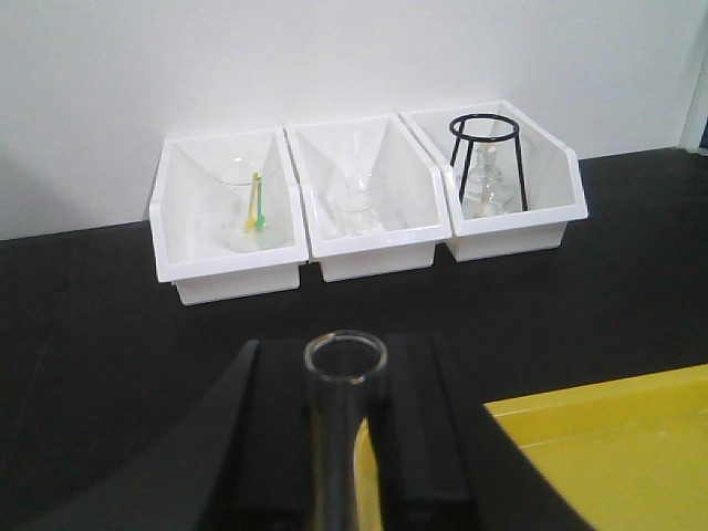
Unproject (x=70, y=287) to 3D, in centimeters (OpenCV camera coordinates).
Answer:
(-32.2, 5.1, 64.5)

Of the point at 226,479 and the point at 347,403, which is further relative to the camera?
the point at 347,403

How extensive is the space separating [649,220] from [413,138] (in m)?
0.321

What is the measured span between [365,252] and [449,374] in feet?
1.644

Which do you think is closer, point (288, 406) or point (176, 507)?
point (176, 507)

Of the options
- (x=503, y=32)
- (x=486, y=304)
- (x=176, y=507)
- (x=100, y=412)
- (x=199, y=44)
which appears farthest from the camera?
(x=503, y=32)

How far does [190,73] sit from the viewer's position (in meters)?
0.672

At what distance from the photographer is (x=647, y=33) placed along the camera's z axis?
763 millimetres

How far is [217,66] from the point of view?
2.210ft

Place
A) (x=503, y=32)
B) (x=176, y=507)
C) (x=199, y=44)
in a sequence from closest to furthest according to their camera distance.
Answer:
1. (x=176, y=507)
2. (x=199, y=44)
3. (x=503, y=32)

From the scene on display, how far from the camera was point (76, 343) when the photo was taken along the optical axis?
22.27 inches

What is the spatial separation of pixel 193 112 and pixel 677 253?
2.008 ft

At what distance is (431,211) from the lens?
610 millimetres

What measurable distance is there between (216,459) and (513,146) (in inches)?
25.80

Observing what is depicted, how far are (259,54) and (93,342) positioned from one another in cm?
38.6

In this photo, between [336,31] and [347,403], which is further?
[336,31]

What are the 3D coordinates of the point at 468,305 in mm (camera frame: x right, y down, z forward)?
(133, 67, 583)

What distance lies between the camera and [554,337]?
1.764 ft

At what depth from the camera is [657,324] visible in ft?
1.790

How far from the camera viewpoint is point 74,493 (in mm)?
425

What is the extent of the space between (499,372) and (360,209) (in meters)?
0.316

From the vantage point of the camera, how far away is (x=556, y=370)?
1.648 ft

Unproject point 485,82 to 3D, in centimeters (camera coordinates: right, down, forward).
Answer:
(19.5, -22.3, 75.6)
